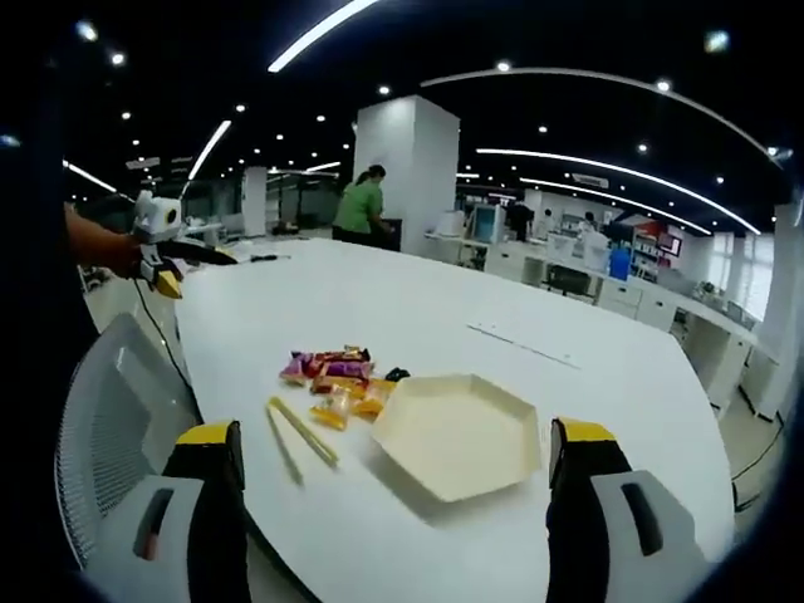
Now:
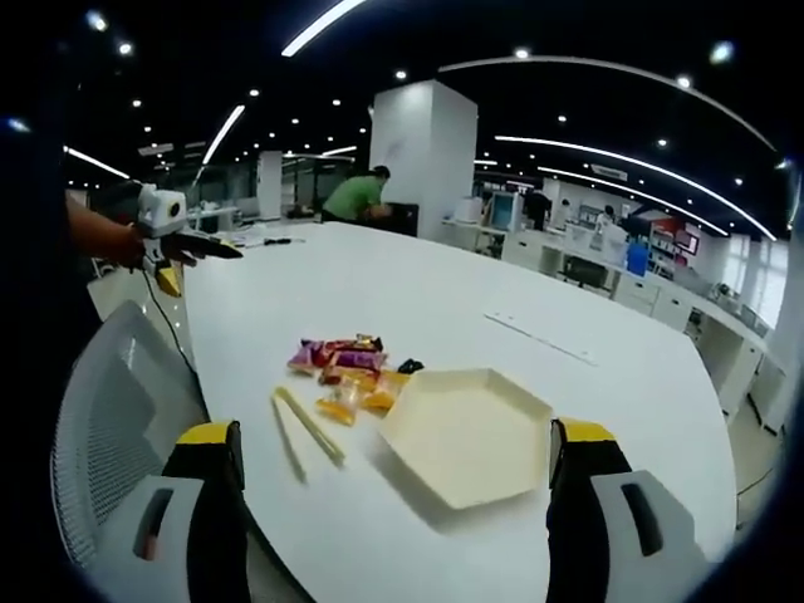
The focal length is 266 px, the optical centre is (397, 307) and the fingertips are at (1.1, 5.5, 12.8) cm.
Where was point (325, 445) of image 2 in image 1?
[319, 449]
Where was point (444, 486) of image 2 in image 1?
[435, 483]
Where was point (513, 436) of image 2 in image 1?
[499, 435]
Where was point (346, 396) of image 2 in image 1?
[337, 402]
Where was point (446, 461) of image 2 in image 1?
[436, 460]
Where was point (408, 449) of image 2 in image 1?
[399, 450]
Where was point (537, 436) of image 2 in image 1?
[523, 435]
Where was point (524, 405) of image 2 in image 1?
[509, 406]
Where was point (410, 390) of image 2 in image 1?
[397, 395]
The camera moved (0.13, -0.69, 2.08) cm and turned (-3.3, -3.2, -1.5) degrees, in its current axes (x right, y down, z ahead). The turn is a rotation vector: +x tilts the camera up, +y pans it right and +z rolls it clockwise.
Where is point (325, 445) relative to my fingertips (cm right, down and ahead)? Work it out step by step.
Same point in image 1: (319, 449)
Lens distortion: too large to triangulate
Depth ≈ 26.4 cm
Right of the camera ≈ -8.1 cm
Down from the camera ≈ 15.5 cm
Offset = (right, down, depth) - fingertips = (-8.1, 15.5, 26.4) - (1.1, 5.5, 12.8) = (-9.2, 10.0, 13.6) cm
Between the fingers? no
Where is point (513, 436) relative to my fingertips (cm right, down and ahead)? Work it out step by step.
Same point in image 1: (499, 435)
Lens distortion: too large to triangulate
Depth ≈ 27.9 cm
Right of the camera ≈ 14.3 cm
Down from the camera ≈ 15.9 cm
Offset = (right, down, depth) - fingertips = (14.3, 15.9, 27.9) - (1.1, 5.5, 12.8) = (13.2, 10.4, 15.1) cm
Between the fingers? no
